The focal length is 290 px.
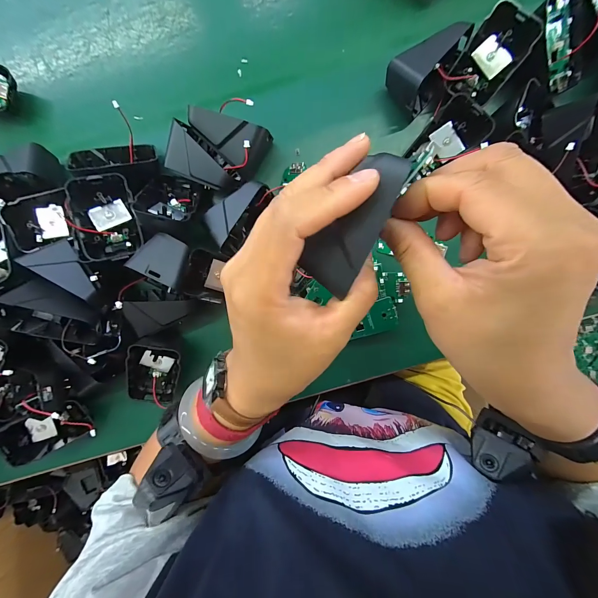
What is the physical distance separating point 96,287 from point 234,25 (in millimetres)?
275

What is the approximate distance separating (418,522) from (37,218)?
1.234 feet

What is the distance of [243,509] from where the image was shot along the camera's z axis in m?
0.18

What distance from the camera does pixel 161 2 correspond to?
28.1 cm

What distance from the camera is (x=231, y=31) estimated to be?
275 mm

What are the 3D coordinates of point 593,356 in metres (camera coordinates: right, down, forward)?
(0.594, 0.116, 0.577)

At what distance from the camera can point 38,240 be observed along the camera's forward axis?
24.1 cm

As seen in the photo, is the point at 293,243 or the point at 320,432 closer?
the point at 293,243

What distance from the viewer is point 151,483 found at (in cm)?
17.7

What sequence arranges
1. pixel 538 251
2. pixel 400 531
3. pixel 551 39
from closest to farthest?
pixel 538 251, pixel 400 531, pixel 551 39

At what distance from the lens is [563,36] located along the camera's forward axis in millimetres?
241

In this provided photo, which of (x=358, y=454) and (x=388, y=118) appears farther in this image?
(x=388, y=118)

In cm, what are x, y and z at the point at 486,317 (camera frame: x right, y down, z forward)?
(7.8, 0.8, 12.0)

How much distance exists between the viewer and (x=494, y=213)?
0.11 metres

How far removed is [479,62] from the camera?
252mm

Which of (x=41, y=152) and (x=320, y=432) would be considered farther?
(x=41, y=152)

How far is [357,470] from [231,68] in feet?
1.21

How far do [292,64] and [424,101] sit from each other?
0.436 feet

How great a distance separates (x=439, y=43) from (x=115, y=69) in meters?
0.30

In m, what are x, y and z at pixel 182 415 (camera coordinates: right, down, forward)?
(-0.087, 0.087, 0.216)

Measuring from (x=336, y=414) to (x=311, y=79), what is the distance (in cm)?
32.6

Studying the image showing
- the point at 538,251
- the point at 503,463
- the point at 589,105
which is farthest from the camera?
the point at 589,105

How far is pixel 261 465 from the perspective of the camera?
0.672 feet
